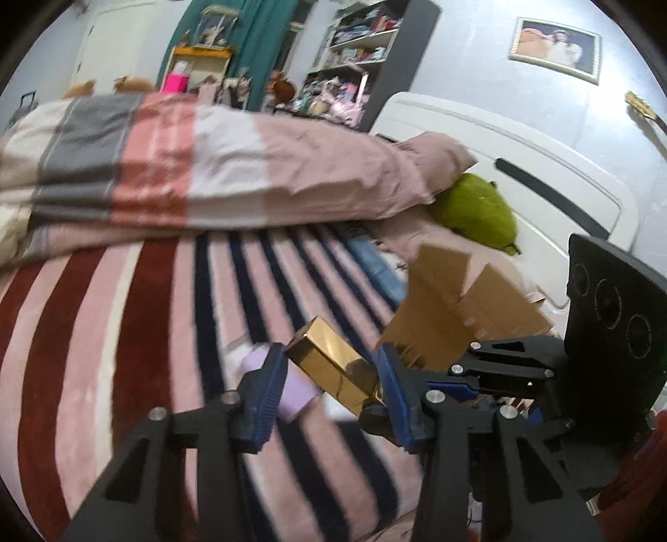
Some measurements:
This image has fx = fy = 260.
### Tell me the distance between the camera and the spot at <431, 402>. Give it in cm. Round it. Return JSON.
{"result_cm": 7}

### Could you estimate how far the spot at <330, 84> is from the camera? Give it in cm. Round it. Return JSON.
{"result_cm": 172}

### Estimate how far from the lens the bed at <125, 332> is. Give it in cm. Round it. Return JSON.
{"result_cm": 24}

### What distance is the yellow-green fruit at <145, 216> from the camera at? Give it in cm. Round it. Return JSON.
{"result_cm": null}

